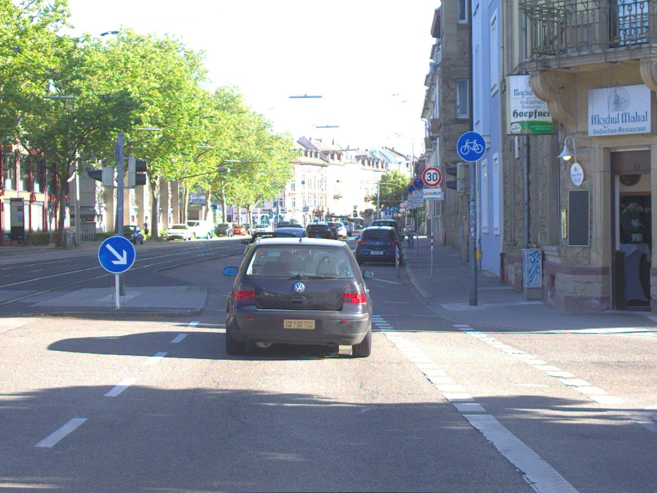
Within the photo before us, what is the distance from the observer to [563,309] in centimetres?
2573

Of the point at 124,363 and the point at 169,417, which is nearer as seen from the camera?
the point at 169,417

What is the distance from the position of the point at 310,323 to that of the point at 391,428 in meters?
4.55

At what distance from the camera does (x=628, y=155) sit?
951 inches

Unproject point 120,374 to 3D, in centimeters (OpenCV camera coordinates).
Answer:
(-212, 129, 1430)

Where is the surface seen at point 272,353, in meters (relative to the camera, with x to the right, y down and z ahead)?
(-0.62, 1.18, 15.70)

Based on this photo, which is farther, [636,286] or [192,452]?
[636,286]

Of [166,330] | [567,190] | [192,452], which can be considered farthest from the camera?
[567,190]

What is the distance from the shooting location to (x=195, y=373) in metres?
14.6

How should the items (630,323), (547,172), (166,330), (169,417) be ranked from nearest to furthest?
(169,417) < (166,330) < (630,323) < (547,172)

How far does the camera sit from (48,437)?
10.0 metres

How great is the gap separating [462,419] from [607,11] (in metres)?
14.2

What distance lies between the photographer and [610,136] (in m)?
23.9

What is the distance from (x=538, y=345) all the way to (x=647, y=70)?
21.9 ft

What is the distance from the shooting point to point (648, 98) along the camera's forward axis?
23.3 metres

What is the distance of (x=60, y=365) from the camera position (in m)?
14.9

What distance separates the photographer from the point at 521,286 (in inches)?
1350

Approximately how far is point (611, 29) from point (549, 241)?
7.73 meters

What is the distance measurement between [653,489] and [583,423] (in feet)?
10.3

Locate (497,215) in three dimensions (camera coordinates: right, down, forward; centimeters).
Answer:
(540, -97, 4489)

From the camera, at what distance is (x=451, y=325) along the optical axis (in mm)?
22495

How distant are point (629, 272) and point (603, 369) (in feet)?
29.3

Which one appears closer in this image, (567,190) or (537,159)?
(567,190)
